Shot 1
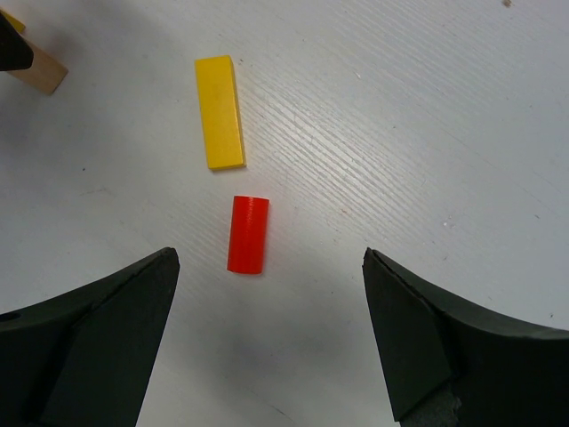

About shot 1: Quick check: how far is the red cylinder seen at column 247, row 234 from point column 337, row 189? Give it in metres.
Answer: 0.070 m
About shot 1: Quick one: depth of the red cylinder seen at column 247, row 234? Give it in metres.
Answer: 0.229 m
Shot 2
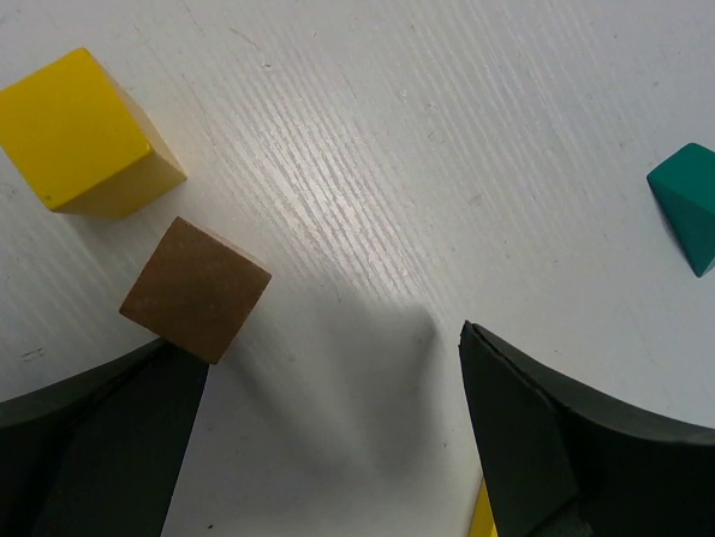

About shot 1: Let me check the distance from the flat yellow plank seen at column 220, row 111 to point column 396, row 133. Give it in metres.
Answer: 0.122 m
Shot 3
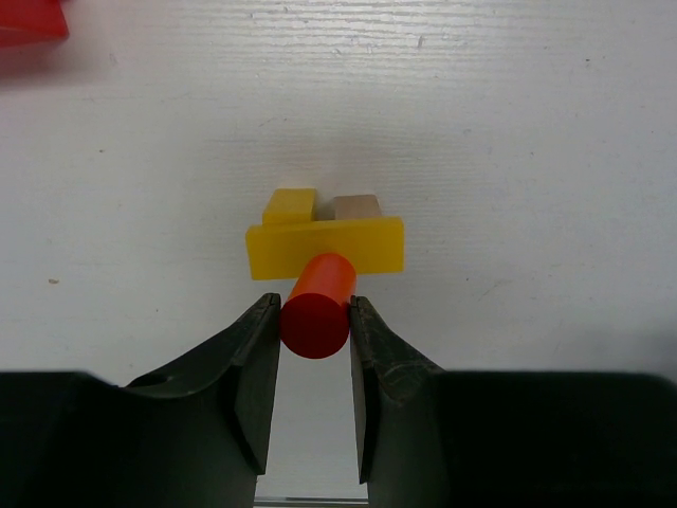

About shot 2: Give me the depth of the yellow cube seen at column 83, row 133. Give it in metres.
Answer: 0.095 m
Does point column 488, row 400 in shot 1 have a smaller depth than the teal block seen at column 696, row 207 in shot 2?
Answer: Yes
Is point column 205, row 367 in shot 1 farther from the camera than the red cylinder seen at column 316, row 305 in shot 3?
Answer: Yes
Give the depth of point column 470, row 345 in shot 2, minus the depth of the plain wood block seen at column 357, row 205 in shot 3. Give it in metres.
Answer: -0.097 m
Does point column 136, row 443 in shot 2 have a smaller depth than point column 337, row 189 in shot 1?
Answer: Yes
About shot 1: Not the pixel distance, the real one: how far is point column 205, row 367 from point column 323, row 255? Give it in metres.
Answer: 0.117 m
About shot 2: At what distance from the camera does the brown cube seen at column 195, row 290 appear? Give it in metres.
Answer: 0.101 m
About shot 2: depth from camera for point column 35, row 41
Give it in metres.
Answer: 0.135 m
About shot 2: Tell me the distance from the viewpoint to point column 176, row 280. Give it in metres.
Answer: 0.100 m
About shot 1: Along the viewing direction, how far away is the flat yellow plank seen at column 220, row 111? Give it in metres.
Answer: 0.236 m
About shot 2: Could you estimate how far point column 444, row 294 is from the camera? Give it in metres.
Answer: 0.168 m
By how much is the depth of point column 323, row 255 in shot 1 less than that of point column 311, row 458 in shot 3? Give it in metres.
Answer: 0.095 m
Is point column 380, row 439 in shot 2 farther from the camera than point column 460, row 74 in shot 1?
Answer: No
